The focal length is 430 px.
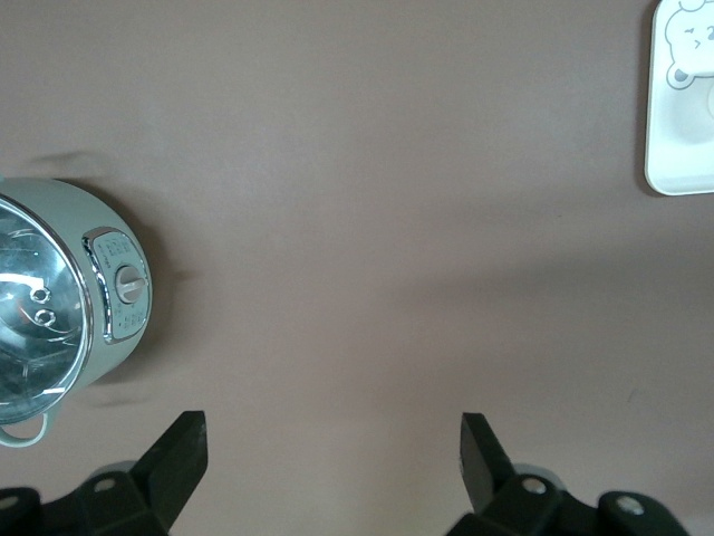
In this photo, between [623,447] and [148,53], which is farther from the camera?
[623,447]

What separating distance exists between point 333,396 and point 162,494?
17.92 inches

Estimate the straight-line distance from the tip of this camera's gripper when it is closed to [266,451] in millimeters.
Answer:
468

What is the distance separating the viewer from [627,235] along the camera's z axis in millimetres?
516

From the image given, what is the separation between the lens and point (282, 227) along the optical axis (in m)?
0.522

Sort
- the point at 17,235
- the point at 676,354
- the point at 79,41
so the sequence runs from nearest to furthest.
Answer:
the point at 17,235 → the point at 79,41 → the point at 676,354

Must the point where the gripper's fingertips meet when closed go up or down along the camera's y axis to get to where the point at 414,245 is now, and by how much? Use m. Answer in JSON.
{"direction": "up", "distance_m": 0.096}

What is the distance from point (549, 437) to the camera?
0.569m

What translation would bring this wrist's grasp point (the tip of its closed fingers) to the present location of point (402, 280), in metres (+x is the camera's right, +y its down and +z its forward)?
(0.061, -0.052, 0.368)

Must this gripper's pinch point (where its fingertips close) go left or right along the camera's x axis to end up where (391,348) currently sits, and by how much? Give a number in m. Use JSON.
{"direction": "right", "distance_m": 0.049}

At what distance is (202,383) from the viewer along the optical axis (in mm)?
563

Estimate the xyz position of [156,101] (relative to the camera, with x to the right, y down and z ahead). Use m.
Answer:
(-0.235, -0.198, 0.496)

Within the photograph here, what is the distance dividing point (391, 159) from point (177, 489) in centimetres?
43.3

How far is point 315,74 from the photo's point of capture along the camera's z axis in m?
0.487

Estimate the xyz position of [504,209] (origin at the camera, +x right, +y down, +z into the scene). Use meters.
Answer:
(0.171, -0.075, 0.513)

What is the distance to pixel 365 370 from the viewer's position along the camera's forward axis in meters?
0.555

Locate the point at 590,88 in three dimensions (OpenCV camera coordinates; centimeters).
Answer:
(26.1, -20.8, 48.5)

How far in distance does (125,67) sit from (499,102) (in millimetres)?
428

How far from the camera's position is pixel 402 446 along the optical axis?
1.887ft

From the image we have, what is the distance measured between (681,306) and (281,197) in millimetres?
510

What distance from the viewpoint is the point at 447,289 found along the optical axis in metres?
0.533

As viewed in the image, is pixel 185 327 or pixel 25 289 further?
pixel 185 327

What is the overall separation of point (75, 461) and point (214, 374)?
0.240m

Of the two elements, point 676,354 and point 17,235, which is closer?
point 17,235

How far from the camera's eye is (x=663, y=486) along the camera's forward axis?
1.903 ft

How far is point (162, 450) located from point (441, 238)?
0.437m

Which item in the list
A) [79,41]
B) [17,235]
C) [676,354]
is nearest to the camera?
[17,235]
